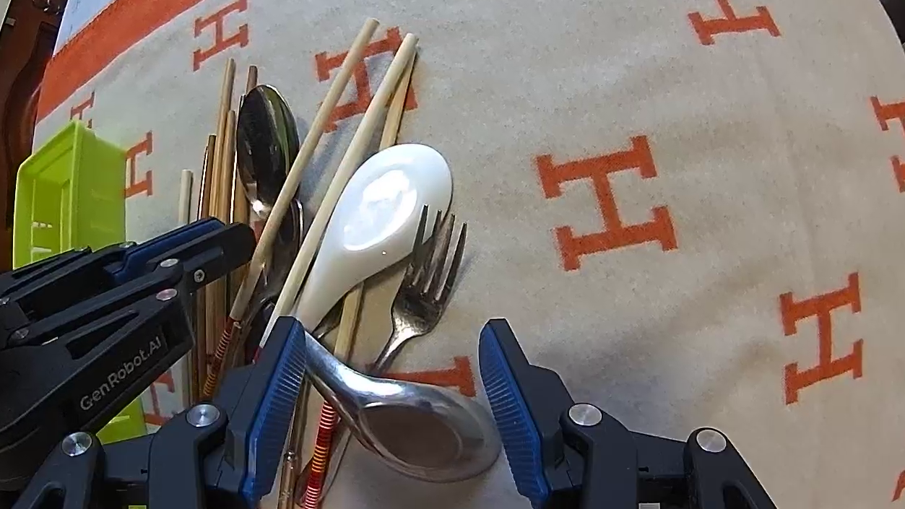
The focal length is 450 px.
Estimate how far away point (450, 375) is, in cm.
16.7
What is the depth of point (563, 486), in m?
0.06
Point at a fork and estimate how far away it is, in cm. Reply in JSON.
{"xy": [427, 282], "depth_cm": 17.2}
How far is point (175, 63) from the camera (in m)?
0.26
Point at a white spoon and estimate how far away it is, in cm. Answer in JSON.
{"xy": [371, 230], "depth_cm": 16.8}
